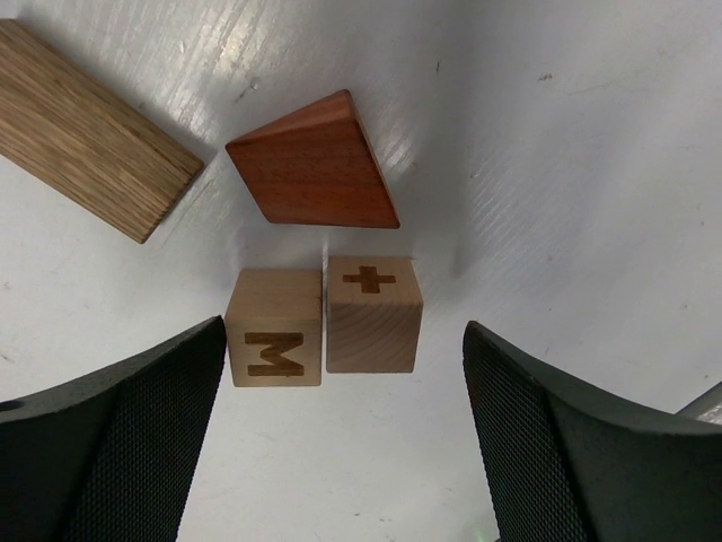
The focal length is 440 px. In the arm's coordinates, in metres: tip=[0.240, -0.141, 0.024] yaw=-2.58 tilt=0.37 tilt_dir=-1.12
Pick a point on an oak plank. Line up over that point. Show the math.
Oak plank: pixel (85, 130)
Spot straight below the gripper: (341, 326)
Gap right in the picture ≈ -0.068 m
Gap up in the picture ≈ 0.064 m
Picture right, in the arm's axes = (cos(yaw), sin(yaw)) = (cos(-2.58), sin(-2.58)) = (-0.846, -0.533)
Picture up, in the arm's axes = (-sin(yaw), cos(yaw)) = (0.533, -0.846)
Move = gap right × picture right + gap up × picture up = -0.068 × (-0.846, -0.533) + 0.064 × (0.533, -0.846) = (0.092, -0.018) m
New position = tip + move = (0.240, -0.141) + (0.092, -0.018) = (0.332, -0.159) m
Length of the move = √(0.092² + (-0.018)²) = 0.094 m
Lined up to begin with (within 0.02 m)? 0.094 ≥ 0.02, so no
